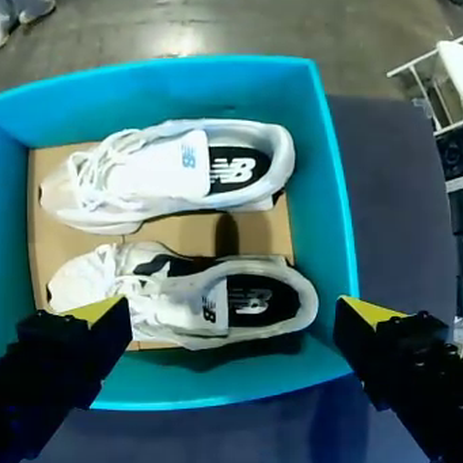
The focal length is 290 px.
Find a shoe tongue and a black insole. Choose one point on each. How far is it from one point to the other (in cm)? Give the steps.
Shoe tongue: at (171, 167), depth ≈ 24.9 cm
Black insole: at (238, 167), depth ≈ 31.0 cm
Offset in the image plane ≈ 6.0 cm
Depth offset = 31.0 - 24.9 = 6.1 cm
Straight-line distance = sqrt(offset in the image plane^2 + depth offset^2) = sqrt(6.0^2 + 6.1^2) = 8.6 cm
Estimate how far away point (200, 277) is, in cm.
24.1
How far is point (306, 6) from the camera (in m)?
1.437
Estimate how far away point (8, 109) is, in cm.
22.6
